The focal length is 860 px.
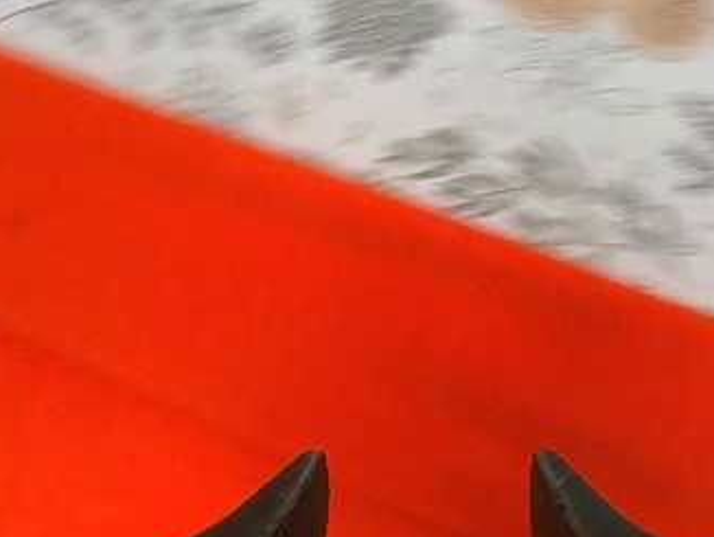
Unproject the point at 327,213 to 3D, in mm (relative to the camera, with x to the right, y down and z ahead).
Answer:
(-10, -18, 299)

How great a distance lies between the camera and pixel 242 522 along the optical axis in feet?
0.357

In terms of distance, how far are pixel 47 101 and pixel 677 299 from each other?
240 millimetres

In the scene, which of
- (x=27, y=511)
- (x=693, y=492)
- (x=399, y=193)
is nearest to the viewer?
(x=693, y=492)

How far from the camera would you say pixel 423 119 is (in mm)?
301

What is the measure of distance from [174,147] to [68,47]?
0.064 m

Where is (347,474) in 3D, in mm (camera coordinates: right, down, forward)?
(-3, 69, 285)

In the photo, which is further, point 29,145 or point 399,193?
point 29,145

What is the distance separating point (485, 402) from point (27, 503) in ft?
0.571

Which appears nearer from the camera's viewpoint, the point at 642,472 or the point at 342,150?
the point at 642,472

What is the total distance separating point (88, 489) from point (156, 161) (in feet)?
0.397

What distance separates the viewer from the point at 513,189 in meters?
0.288

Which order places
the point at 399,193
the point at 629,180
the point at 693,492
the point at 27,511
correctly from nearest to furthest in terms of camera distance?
the point at 693,492 < the point at 629,180 < the point at 399,193 < the point at 27,511

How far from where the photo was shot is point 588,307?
269mm

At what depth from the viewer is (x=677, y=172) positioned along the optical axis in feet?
0.897

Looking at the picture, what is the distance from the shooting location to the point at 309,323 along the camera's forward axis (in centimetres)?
29.5

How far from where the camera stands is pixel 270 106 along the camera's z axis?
0.318m

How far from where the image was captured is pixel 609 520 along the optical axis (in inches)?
4.10

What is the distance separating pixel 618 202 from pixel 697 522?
4.13 inches

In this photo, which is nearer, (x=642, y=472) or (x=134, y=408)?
(x=642, y=472)

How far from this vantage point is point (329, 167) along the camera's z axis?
1.011 ft

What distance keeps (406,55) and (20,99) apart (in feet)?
0.486

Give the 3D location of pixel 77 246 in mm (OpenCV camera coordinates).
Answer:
(-101, -7, 325)
